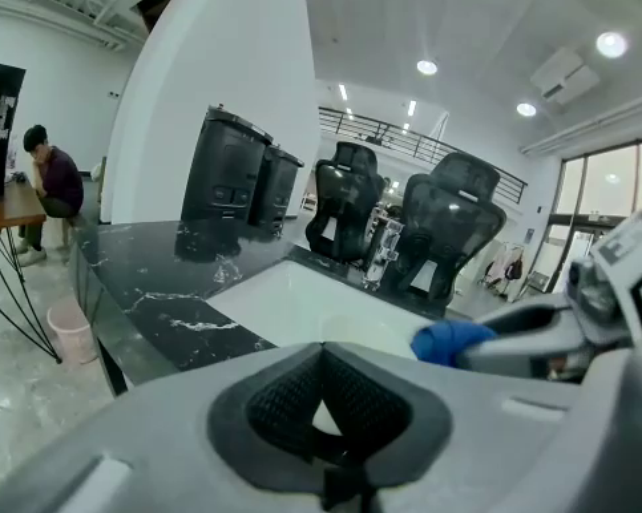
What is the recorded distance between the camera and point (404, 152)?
5.114 m

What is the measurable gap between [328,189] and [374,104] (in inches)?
220.56

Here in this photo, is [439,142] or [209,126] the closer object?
[209,126]

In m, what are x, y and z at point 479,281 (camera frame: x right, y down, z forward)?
(4.716, 0.777, 5.057)

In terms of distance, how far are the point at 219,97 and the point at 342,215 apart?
114.3cm

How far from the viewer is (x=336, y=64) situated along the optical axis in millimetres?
4242

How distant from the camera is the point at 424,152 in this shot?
4.997 metres

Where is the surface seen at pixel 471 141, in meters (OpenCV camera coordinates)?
(4.353, -3.297, 4.458)

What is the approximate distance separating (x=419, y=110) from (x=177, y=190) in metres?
6.435

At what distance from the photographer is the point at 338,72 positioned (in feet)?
14.591

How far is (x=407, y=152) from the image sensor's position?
5.212 metres

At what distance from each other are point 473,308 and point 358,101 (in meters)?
6.148

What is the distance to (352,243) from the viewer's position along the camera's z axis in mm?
1423

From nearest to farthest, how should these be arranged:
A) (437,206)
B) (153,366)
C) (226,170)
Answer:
(153,366), (437,206), (226,170)

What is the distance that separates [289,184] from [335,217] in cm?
89.9

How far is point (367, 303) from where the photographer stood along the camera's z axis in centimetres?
45.0

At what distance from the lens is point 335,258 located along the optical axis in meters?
1.437

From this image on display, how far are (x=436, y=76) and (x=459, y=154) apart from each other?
18.670 feet

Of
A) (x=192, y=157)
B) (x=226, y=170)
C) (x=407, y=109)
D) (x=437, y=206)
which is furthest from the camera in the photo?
(x=407, y=109)

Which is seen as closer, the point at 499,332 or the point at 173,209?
the point at 499,332

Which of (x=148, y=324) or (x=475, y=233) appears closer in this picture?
(x=148, y=324)

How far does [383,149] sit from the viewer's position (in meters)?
5.004

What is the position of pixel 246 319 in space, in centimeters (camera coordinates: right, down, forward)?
(-9.8, 8.4, 25.1)
